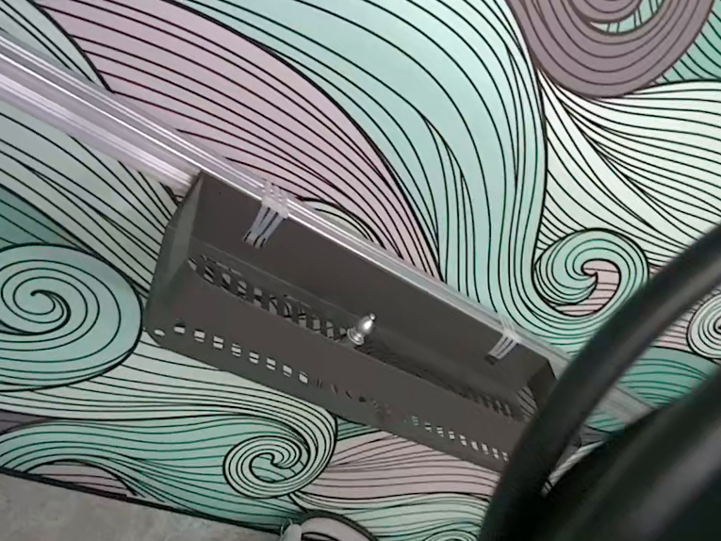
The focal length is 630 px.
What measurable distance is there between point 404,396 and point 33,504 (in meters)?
0.418

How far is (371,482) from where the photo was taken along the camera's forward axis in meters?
0.840

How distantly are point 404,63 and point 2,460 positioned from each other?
21.96 inches

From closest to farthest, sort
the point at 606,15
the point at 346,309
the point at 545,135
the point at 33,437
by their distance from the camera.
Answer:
the point at 606,15 → the point at 545,135 → the point at 346,309 → the point at 33,437

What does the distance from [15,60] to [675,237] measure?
1.991 feet

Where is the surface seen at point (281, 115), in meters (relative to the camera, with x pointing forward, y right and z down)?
(0.544, -0.060, -0.119)

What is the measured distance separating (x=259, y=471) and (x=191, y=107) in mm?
436

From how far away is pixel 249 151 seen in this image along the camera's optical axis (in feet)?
1.839

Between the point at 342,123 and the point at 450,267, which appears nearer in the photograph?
the point at 342,123

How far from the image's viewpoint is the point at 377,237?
0.621 meters

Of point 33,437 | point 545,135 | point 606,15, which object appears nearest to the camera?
point 606,15

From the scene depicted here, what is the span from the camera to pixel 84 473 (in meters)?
0.753

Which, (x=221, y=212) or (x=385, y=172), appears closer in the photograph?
(x=221, y=212)

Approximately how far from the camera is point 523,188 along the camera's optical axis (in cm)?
59.8

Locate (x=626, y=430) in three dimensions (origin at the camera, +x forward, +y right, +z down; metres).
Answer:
(0.061, 0.027, 0.015)

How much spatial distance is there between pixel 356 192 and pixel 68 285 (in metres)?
0.268

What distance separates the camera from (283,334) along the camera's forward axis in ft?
1.537

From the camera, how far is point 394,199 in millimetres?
598

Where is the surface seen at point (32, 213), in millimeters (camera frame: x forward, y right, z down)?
(585, -263, -44)

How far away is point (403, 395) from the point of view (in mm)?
514

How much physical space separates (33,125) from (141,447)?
0.356 metres

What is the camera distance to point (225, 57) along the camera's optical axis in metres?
0.514

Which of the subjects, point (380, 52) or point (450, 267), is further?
point (450, 267)
